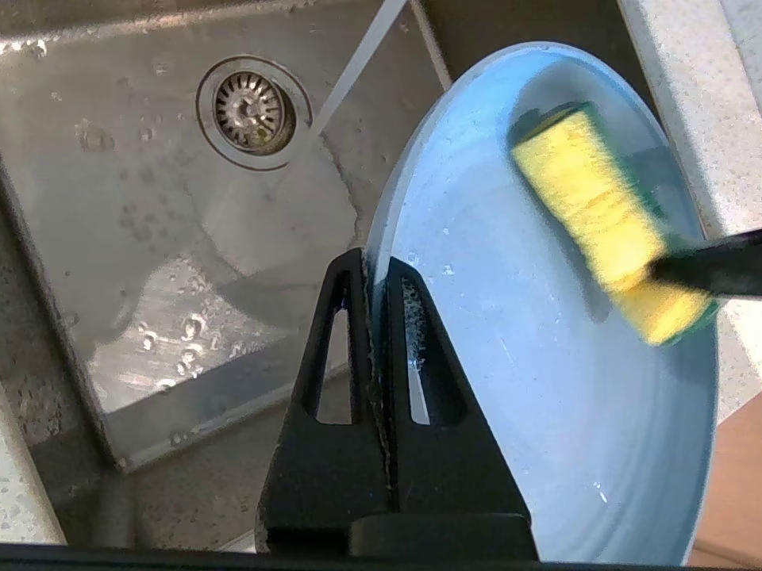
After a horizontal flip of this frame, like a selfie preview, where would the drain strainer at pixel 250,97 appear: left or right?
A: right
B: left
A
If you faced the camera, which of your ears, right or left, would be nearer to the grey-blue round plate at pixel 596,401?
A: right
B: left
B
